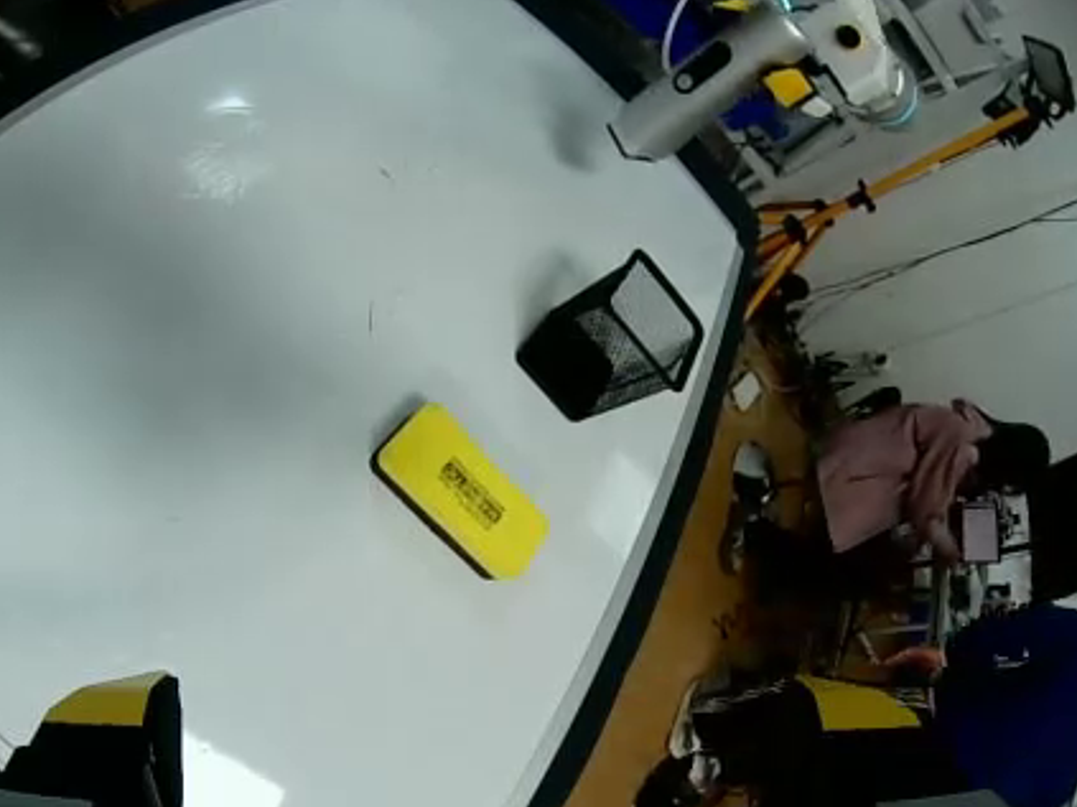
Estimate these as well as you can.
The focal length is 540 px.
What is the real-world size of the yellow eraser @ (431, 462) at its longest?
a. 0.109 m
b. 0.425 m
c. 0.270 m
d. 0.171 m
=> a
